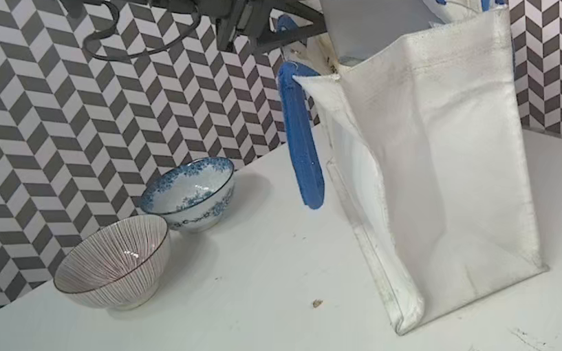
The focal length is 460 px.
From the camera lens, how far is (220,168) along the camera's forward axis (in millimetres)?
657

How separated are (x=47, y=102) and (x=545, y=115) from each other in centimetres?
65.0

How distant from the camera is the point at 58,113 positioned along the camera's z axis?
661mm

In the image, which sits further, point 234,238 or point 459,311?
point 234,238

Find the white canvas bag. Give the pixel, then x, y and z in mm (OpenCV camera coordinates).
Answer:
(437,158), at (124, -12, 345)

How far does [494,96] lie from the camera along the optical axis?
321 mm

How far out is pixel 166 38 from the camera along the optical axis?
694 mm

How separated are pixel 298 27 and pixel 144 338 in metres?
0.326

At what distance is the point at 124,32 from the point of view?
0.665 meters

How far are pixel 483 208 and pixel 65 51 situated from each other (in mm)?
545

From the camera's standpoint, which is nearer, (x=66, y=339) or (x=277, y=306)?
(x=277, y=306)

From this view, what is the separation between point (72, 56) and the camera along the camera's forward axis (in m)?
0.647

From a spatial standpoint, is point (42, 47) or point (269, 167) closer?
point (42, 47)

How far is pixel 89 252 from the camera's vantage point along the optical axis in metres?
0.592

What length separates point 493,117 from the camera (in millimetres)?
329

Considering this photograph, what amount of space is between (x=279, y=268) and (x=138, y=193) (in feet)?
1.012

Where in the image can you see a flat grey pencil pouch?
(375, 16)

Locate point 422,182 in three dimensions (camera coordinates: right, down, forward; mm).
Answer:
(114, 5, 351)

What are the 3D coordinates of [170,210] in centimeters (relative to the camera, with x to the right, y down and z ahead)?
(-13.3, 3.9, 64.2)
